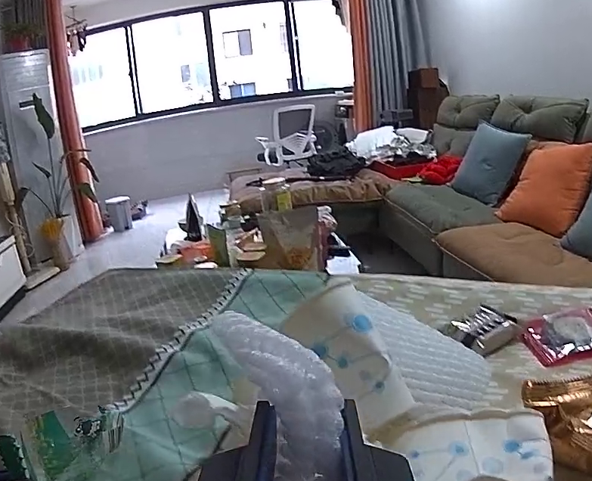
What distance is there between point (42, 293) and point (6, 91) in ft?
4.737

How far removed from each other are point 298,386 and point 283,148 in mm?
3908

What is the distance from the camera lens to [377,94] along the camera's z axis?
337.7cm

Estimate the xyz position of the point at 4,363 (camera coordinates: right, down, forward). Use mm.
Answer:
(-248, 96, 328)

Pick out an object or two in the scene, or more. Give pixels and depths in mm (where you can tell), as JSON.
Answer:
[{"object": "paper cups", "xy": [361, 352], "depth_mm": 218}, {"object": "white foam net", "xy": [302, 420]}]

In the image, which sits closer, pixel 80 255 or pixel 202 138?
pixel 80 255

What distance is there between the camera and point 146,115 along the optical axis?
176.09 inches

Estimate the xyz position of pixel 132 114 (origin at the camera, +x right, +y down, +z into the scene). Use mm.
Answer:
(-1665, -1325, 4465)

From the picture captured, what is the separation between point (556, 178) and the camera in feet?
4.915

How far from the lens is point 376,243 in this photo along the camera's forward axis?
2.347m

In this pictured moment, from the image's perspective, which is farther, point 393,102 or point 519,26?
point 393,102

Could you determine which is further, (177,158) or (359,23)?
(177,158)

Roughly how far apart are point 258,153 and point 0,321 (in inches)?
114.70

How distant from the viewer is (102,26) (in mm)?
4149

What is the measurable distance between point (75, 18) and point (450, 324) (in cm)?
485.0

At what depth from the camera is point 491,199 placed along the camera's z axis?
1891mm

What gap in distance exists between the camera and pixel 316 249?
3.974ft

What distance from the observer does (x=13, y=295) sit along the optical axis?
239.7 cm
